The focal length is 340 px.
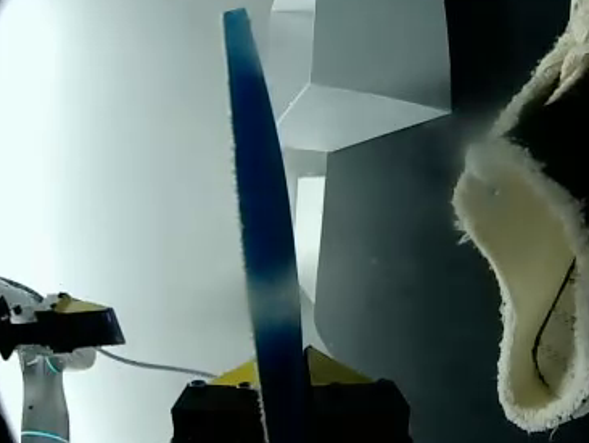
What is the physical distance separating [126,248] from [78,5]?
4.091ft

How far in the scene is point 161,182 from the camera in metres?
1.41

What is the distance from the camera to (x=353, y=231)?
1.712 ft

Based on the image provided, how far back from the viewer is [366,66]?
0.27 metres

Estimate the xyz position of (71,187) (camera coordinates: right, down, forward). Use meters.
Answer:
(-1.030, -0.163, 1.328)

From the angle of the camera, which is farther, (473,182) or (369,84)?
(369,84)

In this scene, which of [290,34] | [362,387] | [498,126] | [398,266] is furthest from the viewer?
[290,34]

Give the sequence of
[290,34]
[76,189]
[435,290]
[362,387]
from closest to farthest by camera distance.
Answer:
[362,387], [435,290], [290,34], [76,189]

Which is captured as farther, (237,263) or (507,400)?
(237,263)

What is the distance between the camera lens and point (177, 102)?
4.439 ft

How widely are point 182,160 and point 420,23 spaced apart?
4.200ft

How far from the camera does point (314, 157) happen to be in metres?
1.56

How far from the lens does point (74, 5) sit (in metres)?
1.15

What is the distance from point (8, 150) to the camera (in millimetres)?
1225

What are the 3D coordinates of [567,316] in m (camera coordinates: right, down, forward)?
(0.161, 0.055, 0.147)

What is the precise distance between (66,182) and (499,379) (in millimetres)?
1677

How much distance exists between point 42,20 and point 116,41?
0.52m

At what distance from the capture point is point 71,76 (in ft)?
4.05

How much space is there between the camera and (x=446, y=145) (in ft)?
0.98

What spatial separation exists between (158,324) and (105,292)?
1.007 ft

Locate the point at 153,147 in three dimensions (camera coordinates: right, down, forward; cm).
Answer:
(-61.4, -32.6, 137.6)

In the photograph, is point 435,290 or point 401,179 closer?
point 435,290

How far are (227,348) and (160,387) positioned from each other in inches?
16.17
